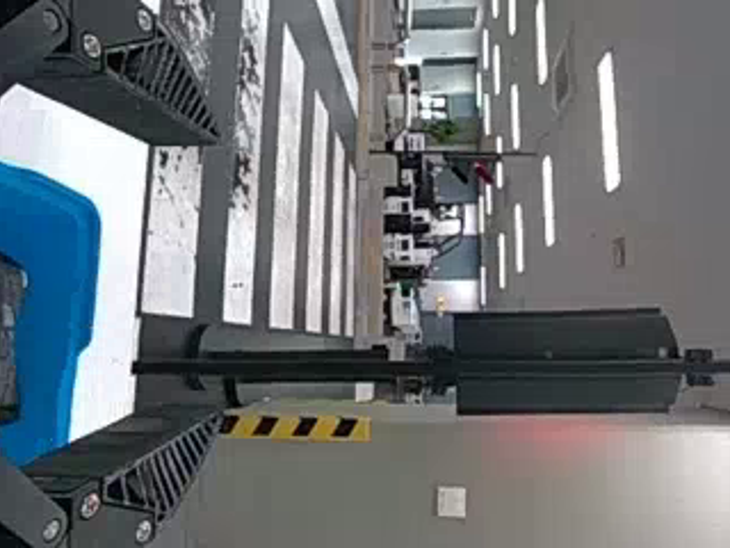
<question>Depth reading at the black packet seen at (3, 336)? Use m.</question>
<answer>0.34</answer>
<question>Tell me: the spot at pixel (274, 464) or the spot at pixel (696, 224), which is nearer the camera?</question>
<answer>spot at pixel (274, 464)</answer>
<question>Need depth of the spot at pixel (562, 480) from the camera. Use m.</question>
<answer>2.15</answer>
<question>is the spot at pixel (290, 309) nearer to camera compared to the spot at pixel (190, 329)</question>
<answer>no</answer>
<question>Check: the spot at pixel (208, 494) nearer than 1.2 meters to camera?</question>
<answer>no</answer>
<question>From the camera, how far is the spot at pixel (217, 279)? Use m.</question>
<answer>2.59</answer>
